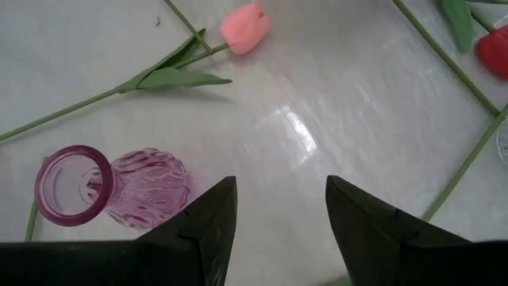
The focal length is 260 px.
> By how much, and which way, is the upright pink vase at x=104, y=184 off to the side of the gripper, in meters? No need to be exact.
left by 0.08
